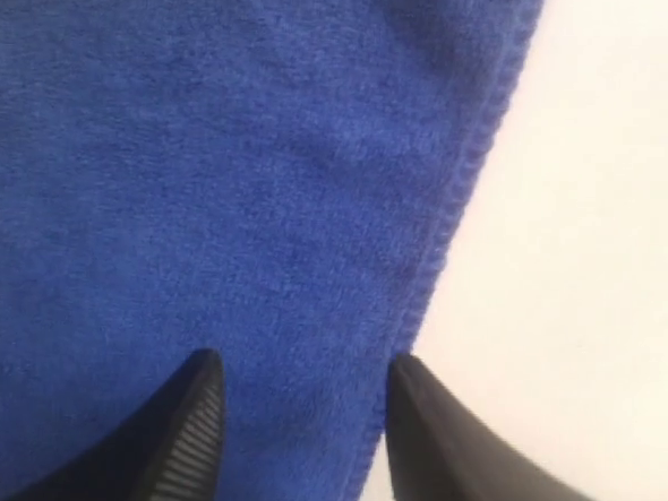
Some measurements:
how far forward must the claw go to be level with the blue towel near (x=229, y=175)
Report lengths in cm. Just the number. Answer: 4.4
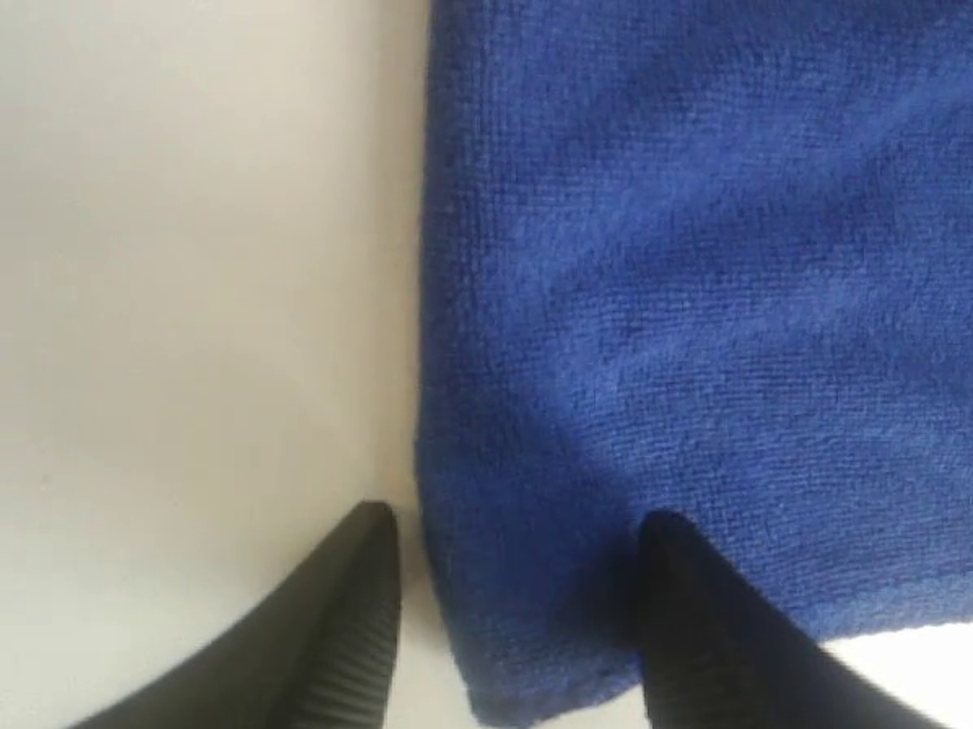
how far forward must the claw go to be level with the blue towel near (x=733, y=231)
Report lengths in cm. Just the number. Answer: 2.3
